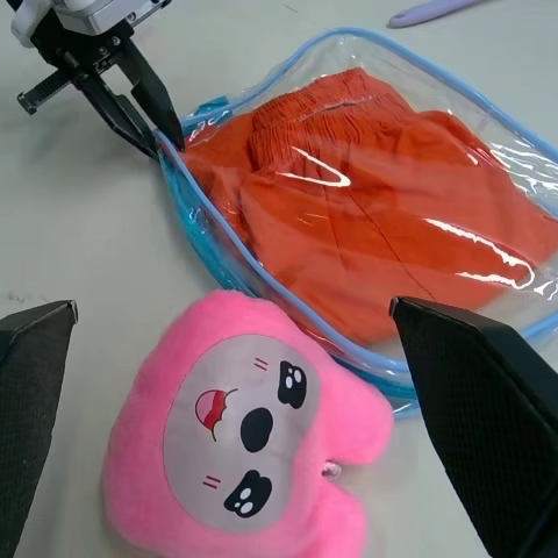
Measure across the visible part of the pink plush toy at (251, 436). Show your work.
True span ~ 9.6 cm
Endpoints: (124, 407), (365, 463)
Span in the image = sqrt((365 - 124)**2 + (463 - 407)**2) = 247 px
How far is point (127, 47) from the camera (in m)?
0.28
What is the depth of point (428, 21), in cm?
48.0
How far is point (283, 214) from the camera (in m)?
0.26
